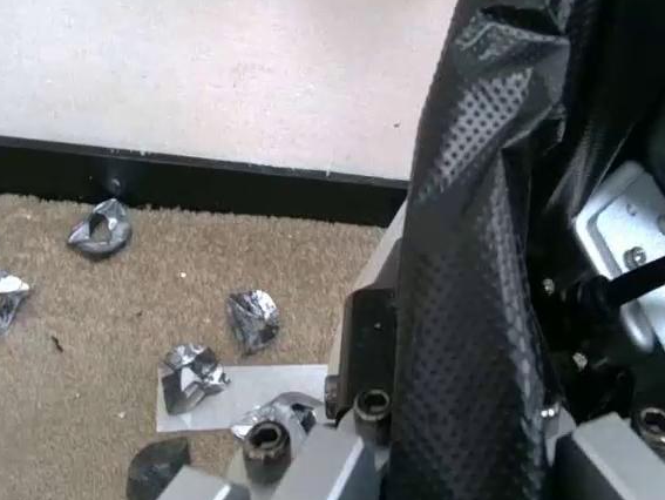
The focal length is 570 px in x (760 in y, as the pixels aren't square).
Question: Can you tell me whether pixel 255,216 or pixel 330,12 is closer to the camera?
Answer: pixel 330,12

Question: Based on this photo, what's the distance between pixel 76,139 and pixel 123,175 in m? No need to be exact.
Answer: 0.05

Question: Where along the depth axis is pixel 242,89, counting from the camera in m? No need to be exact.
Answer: 0.59

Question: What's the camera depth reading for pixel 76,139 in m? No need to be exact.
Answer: 0.60

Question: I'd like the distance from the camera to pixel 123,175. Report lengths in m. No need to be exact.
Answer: 0.62

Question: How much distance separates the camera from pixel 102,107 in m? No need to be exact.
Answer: 0.58

